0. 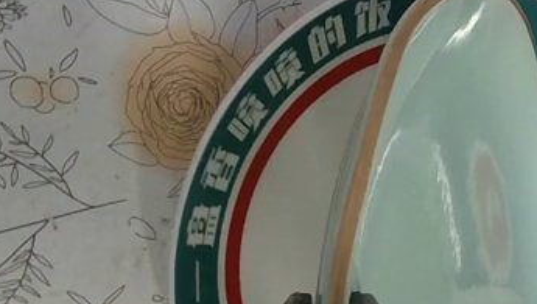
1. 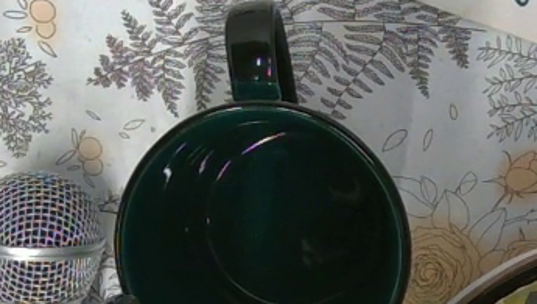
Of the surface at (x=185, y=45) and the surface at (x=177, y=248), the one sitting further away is the surface at (x=185, y=45).
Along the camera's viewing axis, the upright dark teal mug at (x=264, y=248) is 279 mm out.
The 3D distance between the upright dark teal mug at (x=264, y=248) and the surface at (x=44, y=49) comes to 125 mm.
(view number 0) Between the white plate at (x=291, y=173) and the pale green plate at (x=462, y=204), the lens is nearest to the pale green plate.
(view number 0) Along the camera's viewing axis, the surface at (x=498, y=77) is 191 mm out.
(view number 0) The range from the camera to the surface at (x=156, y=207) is 226 mm.
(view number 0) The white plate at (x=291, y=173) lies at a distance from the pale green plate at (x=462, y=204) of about 57 mm.
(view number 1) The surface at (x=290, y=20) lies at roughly 282 mm from the camera.
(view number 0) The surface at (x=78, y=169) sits 218 mm from the camera.
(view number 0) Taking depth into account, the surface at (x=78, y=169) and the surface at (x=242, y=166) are 52 mm apart.
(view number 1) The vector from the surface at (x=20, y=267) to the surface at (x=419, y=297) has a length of 156 mm.
